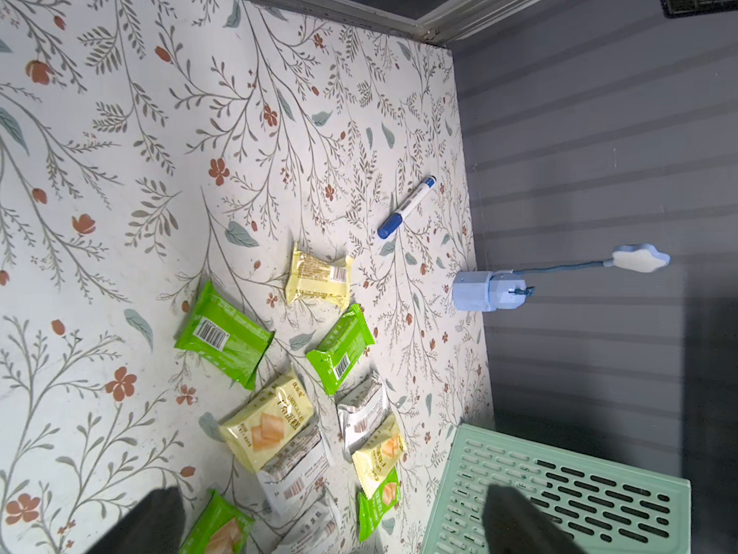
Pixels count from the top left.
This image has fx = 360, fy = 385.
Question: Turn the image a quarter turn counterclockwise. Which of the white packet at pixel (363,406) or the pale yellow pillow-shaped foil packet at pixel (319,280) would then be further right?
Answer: the white packet

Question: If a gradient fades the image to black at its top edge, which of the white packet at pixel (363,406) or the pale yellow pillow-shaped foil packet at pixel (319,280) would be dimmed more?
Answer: the pale yellow pillow-shaped foil packet

